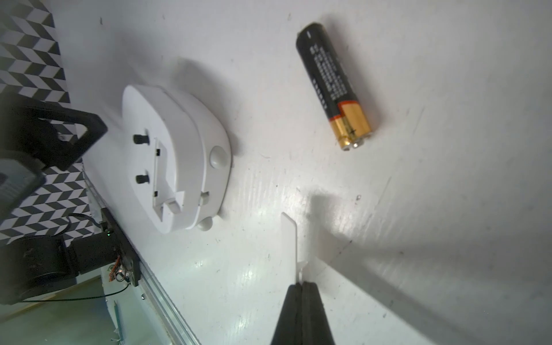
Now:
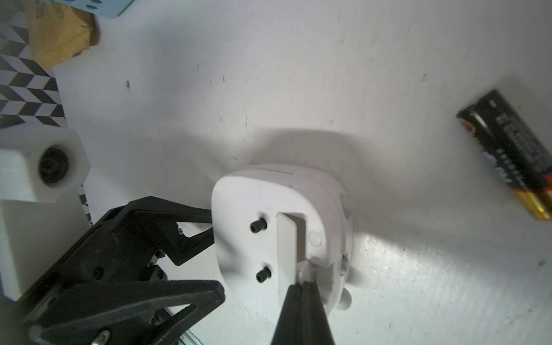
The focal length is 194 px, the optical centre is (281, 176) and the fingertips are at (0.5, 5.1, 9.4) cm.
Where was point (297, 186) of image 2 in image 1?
[164, 112]
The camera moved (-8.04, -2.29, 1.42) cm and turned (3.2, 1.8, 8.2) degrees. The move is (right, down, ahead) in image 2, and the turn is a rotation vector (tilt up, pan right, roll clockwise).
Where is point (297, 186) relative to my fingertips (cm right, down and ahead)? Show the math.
In image 1: (164, 112)
Lens distortion: small
With the camera's turn undone = (164, 112) rotated by (-3.2, -1.8, -8.2) degrees = (150, 140)
Disparity in x = 150 − 297 = -147 px
Pixels from centre = 150 − 281 = -131 px
Depth = (focal length × move right − pixels from centre × move ahead) ÷ disparity = (194 × (-8.04) − (-131) × 1.42) ÷ (-147) = (-1559.76 − (-186.02)) ÷ (-147) = -1373.74 ÷ (-147) = 9.3 cm
Right of the camera = (x − centre x) × depth ÷ focal length = (297 − 281) × 9.3 ÷ 194 = 0.8 cm
Down from the camera = (y − centre y) × depth ÷ focal length = (186 − 176) × 9.3 ÷ 194 = 0.5 cm
From the fingertips = (right, down, depth) − fingertips = (0.8, 0.5, 9.3) − (0.5, 5.1, 9.4) = (0.3, -4.6, -0.1) cm
Is that point where the fingertips would close? no
